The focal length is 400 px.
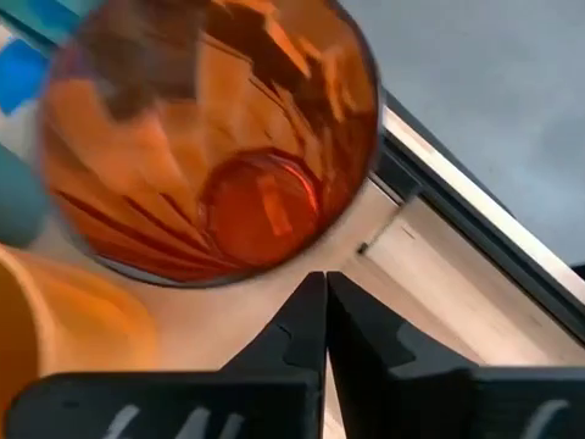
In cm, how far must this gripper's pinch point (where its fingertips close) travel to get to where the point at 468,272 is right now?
26.7

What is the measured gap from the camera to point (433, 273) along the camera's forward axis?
33.7cm

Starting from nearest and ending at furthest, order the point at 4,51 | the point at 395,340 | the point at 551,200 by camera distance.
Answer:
the point at 395,340 < the point at 4,51 < the point at 551,200

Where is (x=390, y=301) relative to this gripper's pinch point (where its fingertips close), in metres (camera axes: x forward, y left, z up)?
(0.225, -0.073, -0.051)

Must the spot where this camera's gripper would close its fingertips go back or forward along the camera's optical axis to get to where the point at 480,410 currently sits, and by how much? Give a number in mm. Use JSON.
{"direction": "back", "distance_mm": 74}

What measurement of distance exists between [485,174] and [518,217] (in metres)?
0.159

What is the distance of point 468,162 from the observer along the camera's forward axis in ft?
4.005

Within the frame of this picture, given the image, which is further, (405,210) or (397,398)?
(405,210)

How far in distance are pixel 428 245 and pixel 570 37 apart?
1.397m

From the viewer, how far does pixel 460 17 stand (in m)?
1.334

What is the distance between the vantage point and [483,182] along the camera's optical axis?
1.205 m

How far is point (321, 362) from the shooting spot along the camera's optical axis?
6.1cm

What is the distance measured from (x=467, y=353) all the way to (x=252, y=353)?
1.025ft

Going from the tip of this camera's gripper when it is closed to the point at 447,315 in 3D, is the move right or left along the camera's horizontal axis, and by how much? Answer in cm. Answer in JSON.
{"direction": "right", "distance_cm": 12.0}

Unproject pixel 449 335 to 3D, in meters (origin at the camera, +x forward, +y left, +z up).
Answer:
(0.325, -0.130, -0.096)

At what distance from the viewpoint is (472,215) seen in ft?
1.083

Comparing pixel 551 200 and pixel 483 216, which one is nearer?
pixel 483 216

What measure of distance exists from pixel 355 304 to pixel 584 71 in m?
1.587

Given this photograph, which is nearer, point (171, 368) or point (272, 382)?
point (272, 382)

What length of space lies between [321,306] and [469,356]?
0.294 m

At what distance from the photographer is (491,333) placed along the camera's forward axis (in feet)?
1.062

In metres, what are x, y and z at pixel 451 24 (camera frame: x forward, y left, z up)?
(1.330, -0.539, 0.659)

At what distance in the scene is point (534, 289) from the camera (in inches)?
12.63

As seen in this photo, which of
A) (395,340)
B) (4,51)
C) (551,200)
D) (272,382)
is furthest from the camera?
(551,200)

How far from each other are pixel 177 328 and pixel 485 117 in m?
1.230

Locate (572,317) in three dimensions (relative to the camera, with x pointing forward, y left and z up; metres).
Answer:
(0.314, -0.224, -0.079)

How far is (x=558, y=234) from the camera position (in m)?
1.159
